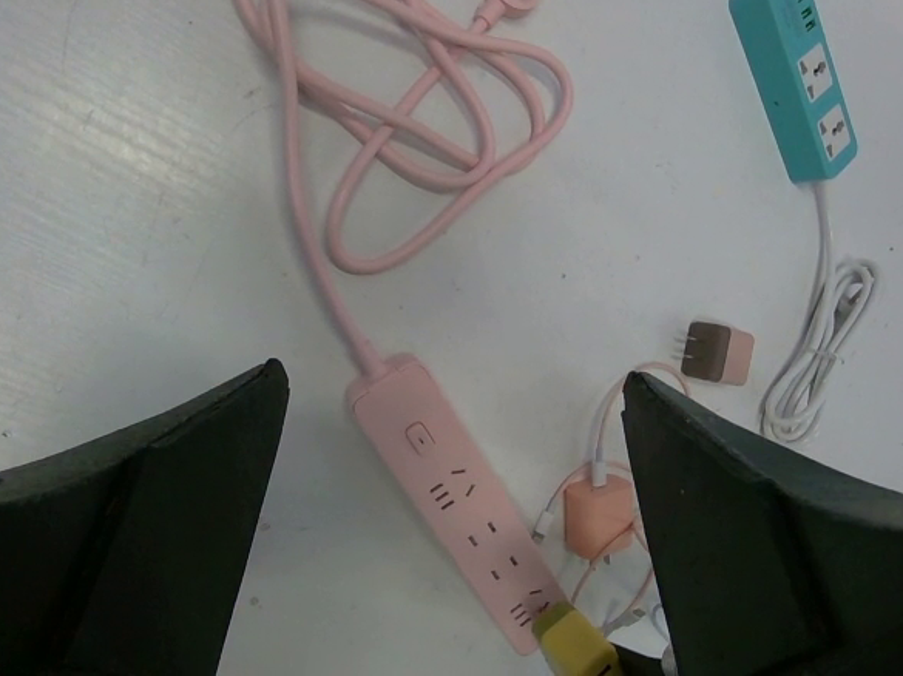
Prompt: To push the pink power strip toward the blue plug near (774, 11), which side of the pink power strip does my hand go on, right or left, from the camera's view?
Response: Left

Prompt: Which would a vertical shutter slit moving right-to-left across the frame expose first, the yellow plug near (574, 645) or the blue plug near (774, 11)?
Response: The blue plug

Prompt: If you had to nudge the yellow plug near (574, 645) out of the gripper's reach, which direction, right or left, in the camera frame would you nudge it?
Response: Right

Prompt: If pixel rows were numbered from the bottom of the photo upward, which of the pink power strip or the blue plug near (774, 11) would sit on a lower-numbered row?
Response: The pink power strip

